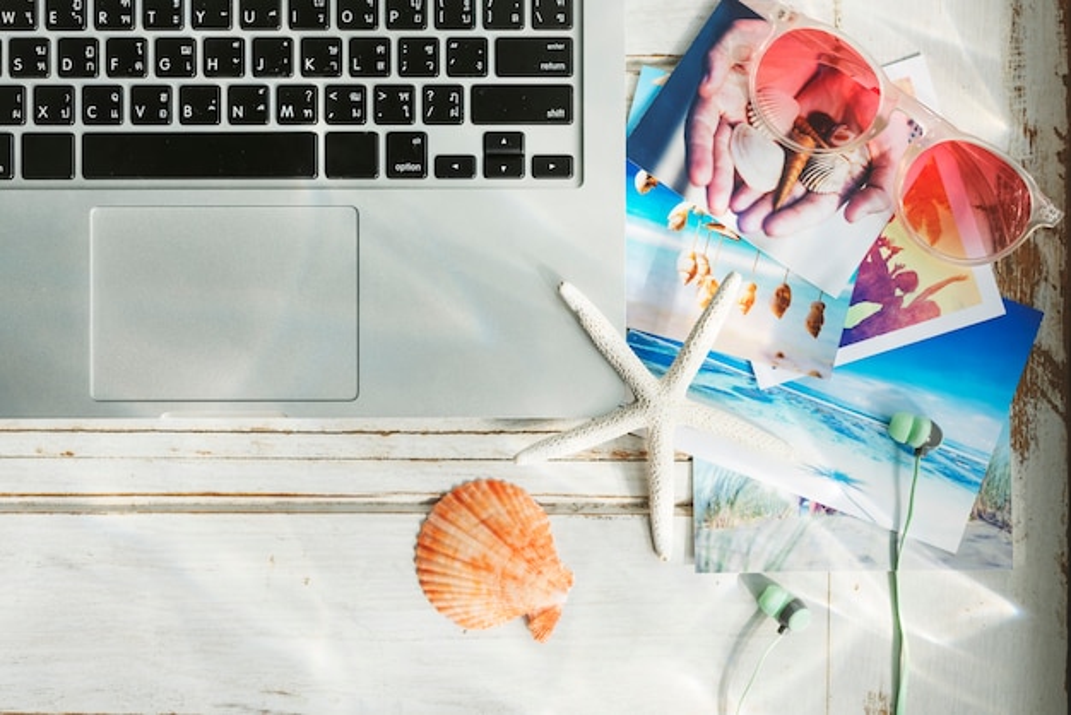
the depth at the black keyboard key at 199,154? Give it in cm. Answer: About 47.7 cm
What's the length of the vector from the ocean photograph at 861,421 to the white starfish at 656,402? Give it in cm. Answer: About 9.4 cm
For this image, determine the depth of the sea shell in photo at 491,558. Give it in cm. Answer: About 54.0 cm
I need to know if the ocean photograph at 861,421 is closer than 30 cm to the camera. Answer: No
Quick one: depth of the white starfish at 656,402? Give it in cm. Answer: About 51.1 cm
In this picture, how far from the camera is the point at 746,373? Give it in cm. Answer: About 54.0 cm
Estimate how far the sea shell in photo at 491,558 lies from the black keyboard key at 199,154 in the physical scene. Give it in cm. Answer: About 20.1 cm
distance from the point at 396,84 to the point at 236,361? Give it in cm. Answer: About 11.9 cm
